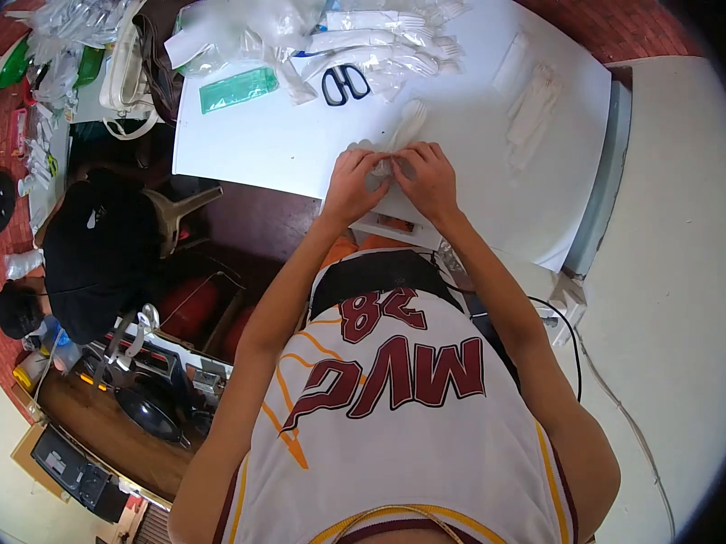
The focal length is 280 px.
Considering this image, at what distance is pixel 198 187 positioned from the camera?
4.306 ft

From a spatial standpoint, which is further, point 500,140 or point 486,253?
point 500,140

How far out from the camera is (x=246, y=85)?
15.87 inches

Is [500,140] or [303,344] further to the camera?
[500,140]

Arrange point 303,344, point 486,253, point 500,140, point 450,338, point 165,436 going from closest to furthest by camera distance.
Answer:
point 450,338, point 303,344, point 486,253, point 500,140, point 165,436

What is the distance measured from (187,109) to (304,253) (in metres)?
0.400

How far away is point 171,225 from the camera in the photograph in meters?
0.973

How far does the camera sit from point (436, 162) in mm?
419

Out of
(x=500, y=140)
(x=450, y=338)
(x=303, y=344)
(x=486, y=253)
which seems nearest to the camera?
(x=450, y=338)

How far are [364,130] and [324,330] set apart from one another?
13.85 inches

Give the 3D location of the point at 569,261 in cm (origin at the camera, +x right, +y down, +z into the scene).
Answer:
(53.8, -2.7, 57.6)

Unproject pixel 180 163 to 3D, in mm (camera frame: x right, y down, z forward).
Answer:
(-387, -238, 475)

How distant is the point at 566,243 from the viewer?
0.552 meters

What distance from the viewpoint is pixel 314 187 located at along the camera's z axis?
511 mm

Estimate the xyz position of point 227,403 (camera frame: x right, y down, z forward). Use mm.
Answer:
(-159, 159, 278)

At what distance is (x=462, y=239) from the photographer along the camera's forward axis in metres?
0.423

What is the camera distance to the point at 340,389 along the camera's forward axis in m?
0.252

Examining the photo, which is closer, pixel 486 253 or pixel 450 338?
pixel 450 338

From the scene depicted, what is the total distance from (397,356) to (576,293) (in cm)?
56.0

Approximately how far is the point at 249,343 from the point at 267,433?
0.564 ft

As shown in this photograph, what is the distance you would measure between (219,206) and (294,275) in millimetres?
1202

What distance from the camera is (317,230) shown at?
457 millimetres

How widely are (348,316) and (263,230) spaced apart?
1.196 metres
